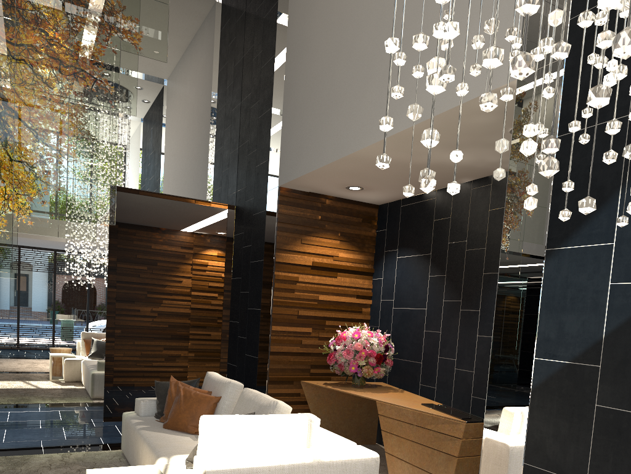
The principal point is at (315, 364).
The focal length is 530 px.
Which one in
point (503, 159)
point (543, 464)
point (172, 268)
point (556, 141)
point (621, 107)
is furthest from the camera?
point (172, 268)

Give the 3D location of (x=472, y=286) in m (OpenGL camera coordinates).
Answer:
(1.46, 0.73, -4.94)

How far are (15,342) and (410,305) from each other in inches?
173

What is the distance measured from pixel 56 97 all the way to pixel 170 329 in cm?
493

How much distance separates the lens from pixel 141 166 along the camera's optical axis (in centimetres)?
632

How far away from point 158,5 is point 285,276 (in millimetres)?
2972

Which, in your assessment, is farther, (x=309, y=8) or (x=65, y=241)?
(x=65, y=241)

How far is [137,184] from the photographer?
20.7 ft

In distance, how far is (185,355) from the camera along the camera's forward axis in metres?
9.75

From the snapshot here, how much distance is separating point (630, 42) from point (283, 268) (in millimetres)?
5238

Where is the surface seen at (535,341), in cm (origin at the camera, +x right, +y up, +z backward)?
(115, 12, -276)

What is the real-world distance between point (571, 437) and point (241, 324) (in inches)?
185

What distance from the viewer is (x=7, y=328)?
5857mm

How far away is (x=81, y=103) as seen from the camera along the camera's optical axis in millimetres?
5139

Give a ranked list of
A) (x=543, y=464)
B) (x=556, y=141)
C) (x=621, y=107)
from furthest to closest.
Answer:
(x=543, y=464) > (x=621, y=107) > (x=556, y=141)

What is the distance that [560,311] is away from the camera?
2637 millimetres

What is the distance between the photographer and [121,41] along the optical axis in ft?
17.2

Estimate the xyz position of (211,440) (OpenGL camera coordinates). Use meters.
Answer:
(-0.55, -0.40, -2.82)

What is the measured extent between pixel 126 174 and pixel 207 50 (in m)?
1.87

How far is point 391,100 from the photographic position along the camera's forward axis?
392 centimetres

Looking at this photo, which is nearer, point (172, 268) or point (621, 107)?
point (621, 107)

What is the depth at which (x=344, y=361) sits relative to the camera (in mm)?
5340

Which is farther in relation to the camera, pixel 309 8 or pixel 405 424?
pixel 309 8
